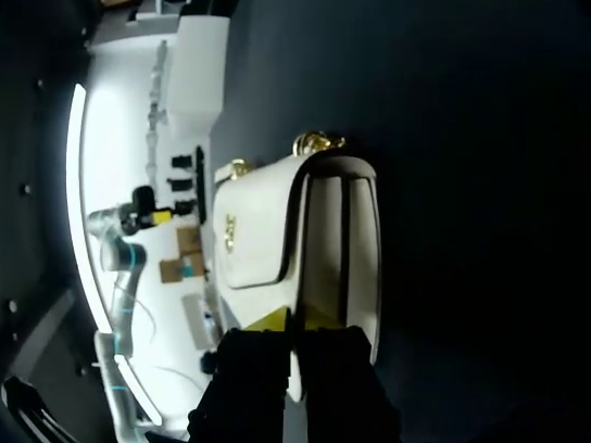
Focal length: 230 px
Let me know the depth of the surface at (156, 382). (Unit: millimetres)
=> 2522 mm from the camera.
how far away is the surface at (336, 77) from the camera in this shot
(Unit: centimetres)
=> 13 cm.
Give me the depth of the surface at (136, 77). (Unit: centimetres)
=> Somewhere near 208 cm.
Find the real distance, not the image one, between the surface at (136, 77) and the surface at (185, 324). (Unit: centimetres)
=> I'd say 356 cm.
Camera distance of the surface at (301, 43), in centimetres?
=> Somewhere near 16 cm.
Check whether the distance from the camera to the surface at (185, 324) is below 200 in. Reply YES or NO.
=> YES
